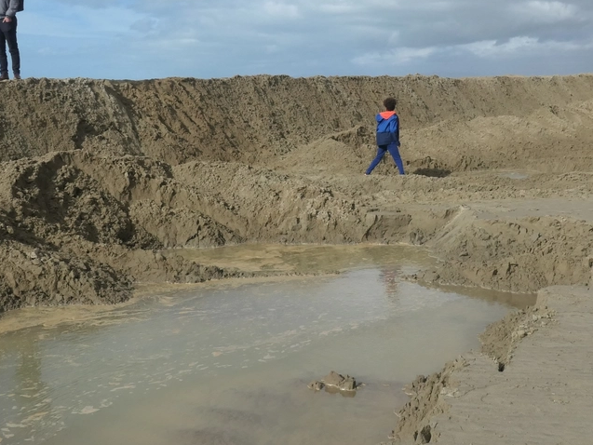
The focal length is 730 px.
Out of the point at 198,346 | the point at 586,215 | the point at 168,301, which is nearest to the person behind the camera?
the point at 198,346

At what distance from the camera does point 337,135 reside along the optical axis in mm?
17793

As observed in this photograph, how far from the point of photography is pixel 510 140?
19.9 meters

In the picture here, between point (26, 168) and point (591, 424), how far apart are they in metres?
7.95

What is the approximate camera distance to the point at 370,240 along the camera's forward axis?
1037cm

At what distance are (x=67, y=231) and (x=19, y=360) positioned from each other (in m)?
3.38

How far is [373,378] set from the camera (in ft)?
18.1

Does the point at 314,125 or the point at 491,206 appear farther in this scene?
the point at 314,125

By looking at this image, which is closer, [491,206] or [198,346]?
[198,346]

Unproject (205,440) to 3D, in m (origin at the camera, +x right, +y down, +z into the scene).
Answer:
(-0.54, 1.33, 4.67)

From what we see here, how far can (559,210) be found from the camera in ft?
31.9

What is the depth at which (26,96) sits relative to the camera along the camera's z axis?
50.3 ft

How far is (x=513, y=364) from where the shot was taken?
467cm

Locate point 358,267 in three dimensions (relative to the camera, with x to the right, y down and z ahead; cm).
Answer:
(78, 55, 902)

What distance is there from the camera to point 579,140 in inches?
844

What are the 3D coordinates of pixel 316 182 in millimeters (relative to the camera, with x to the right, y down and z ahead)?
(349, -682, 12502)

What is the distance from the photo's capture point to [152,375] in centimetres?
578

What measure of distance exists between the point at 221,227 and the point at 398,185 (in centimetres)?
365

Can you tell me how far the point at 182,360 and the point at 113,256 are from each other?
3200mm

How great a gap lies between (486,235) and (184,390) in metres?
4.67

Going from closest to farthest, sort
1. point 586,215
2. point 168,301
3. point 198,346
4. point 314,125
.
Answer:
point 198,346 < point 168,301 < point 586,215 < point 314,125

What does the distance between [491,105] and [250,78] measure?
45.6 ft
